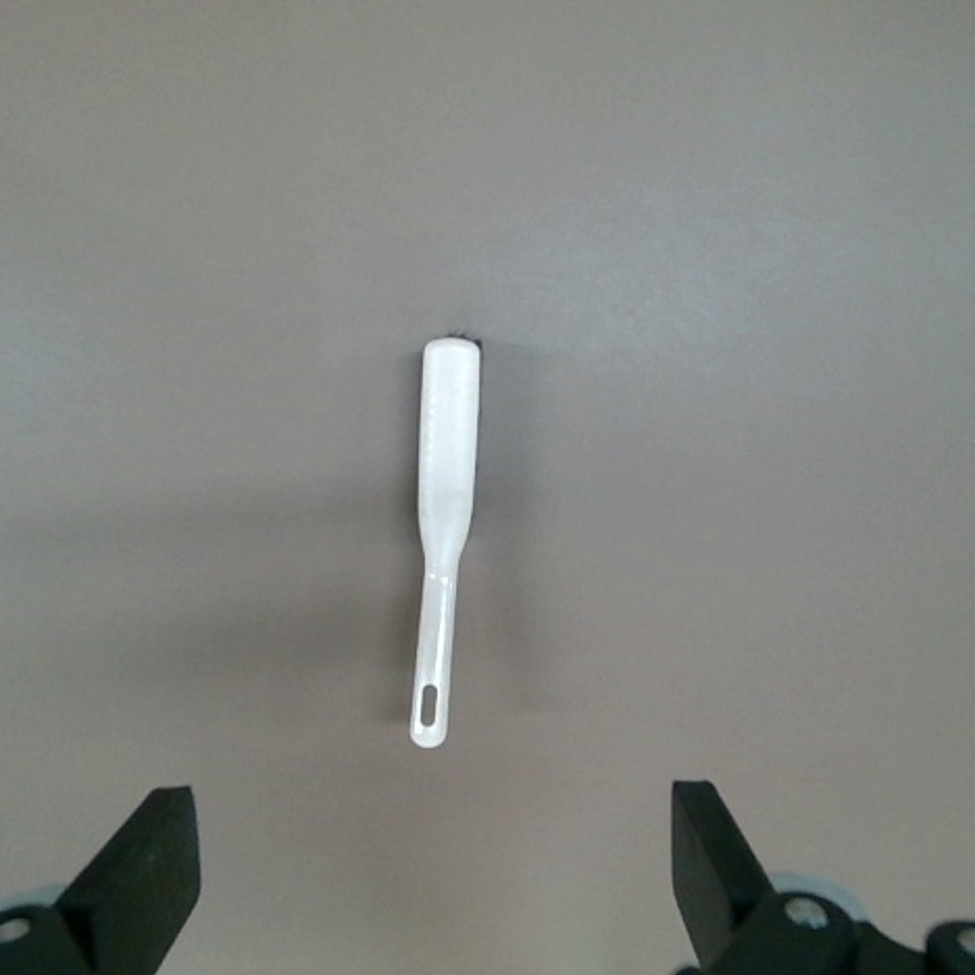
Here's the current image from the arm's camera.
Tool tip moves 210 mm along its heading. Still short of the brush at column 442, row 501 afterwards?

yep

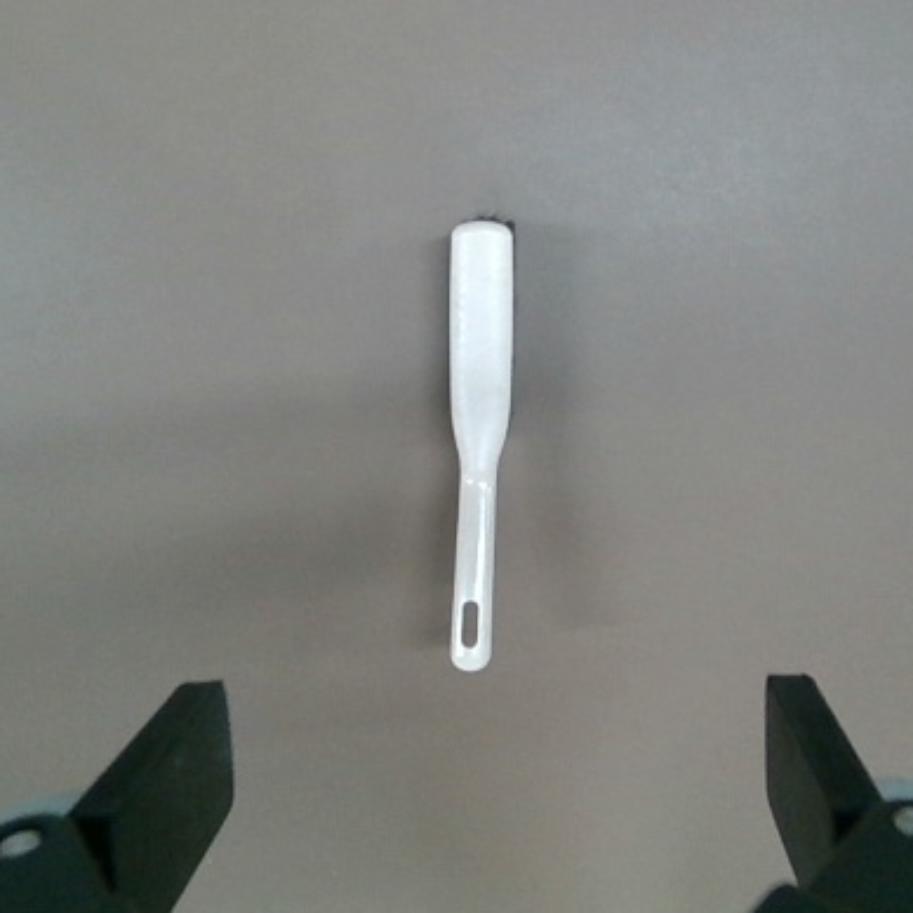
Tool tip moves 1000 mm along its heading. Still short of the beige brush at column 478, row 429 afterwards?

nope

